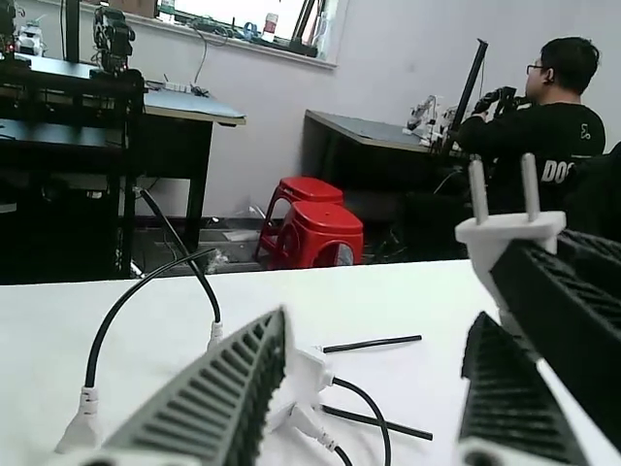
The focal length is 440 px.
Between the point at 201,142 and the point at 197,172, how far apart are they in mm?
80

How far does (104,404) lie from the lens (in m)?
0.284

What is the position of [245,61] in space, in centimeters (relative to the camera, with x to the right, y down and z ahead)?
(-19.0, -56.2, 148.8)

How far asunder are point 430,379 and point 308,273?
0.165 metres

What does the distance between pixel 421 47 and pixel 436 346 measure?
5.232 feet

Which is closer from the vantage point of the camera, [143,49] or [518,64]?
[143,49]

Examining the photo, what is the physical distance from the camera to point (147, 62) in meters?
1.360

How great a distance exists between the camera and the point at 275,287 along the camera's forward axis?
440mm

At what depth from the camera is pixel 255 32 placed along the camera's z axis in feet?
4.825

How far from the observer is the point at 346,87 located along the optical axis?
1.686m

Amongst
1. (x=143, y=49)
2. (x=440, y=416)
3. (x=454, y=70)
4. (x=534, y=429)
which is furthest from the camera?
(x=454, y=70)

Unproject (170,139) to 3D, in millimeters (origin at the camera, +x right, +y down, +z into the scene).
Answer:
(-323, -219, 1085)

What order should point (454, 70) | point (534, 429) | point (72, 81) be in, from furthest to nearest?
1. point (454, 70)
2. point (72, 81)
3. point (534, 429)

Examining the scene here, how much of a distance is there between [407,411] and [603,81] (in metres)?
1.923

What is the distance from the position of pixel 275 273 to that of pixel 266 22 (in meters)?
1.244

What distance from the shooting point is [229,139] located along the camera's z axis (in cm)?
158.5

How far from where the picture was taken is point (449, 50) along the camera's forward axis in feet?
5.928

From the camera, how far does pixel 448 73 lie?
6.075 ft

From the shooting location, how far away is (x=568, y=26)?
71.69 inches

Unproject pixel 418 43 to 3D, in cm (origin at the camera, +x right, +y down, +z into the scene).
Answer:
(45.9, -72.5, 173.2)

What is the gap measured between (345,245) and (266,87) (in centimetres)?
74.6

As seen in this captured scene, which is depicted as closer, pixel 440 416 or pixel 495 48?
pixel 440 416
